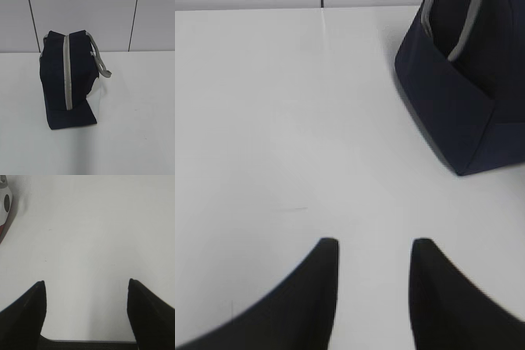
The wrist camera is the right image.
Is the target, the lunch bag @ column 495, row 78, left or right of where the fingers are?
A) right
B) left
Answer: A)
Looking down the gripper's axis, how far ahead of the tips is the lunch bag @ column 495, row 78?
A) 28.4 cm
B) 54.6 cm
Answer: A)
